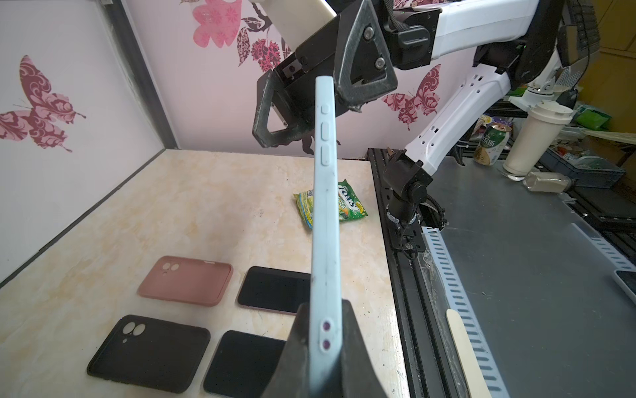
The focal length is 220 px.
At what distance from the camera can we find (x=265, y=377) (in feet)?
1.001

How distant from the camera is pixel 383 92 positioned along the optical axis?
169 millimetres

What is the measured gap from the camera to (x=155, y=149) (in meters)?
0.780

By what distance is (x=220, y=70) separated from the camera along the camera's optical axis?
26.66 inches

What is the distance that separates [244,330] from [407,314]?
0.888 feet

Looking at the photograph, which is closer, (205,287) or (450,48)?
(450,48)

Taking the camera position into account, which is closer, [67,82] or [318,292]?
[318,292]

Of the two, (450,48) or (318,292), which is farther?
(450,48)

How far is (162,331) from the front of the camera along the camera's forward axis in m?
0.347

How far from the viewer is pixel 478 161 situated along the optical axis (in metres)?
0.719

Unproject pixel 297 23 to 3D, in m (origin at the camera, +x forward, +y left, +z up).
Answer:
(0.186, 0.020, 0.129)

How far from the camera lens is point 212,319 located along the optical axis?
1.191ft

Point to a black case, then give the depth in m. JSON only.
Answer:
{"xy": [147, 347], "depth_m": 0.330}

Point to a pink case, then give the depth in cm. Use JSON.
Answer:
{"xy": [185, 280], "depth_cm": 40.8}

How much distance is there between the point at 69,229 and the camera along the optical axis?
0.512 m

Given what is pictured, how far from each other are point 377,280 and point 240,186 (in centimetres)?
42.5

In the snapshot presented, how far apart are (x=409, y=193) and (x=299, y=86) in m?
0.313

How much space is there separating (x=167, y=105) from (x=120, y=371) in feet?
2.345

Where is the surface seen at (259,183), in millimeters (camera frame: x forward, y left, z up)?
(634, 178, 17)
